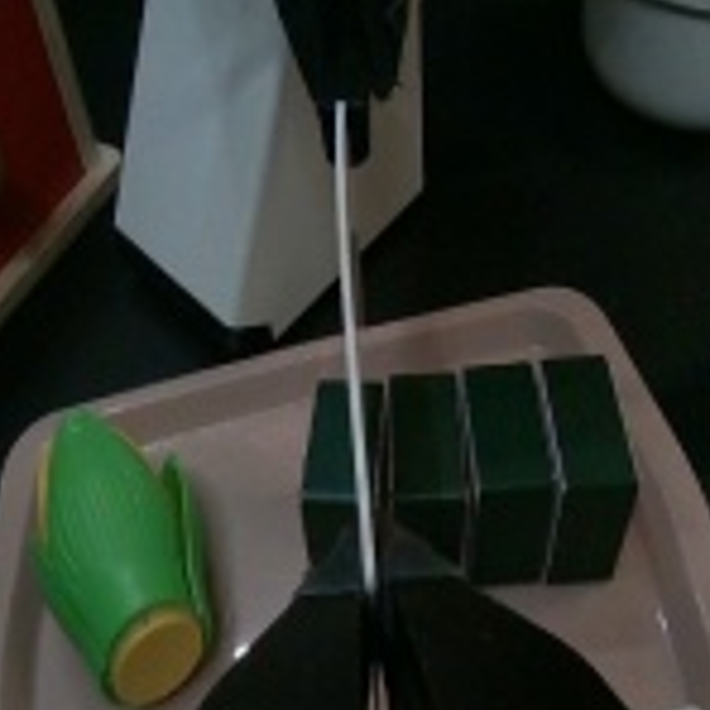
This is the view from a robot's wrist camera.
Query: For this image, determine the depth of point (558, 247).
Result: 28.7 centimetres
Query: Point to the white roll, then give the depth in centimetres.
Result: There isn't a white roll in this view.
